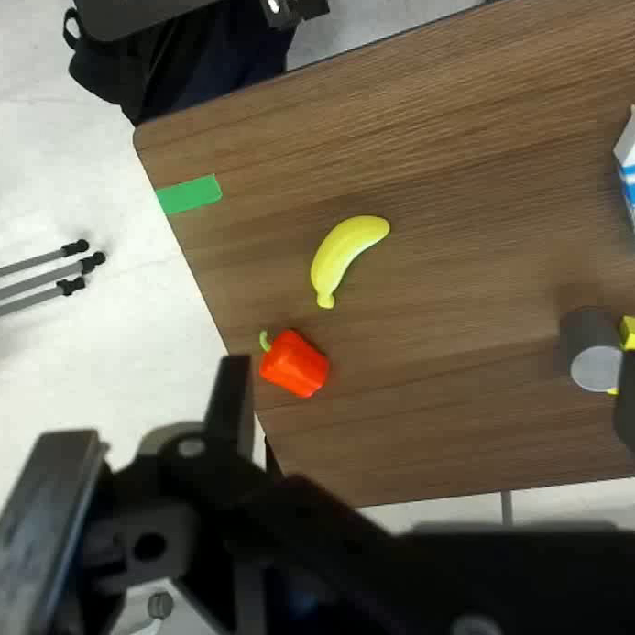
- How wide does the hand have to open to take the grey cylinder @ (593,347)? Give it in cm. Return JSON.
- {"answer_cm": 4.2}
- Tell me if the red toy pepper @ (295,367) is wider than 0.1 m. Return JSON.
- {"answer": false}
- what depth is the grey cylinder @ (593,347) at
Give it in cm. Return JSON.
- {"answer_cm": 52.0}
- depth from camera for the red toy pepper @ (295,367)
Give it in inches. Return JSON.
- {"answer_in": 24.0}
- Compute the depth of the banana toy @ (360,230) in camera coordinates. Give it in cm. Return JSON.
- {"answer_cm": 56.2}
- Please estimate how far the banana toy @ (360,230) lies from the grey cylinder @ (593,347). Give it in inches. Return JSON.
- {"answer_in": 8.1}
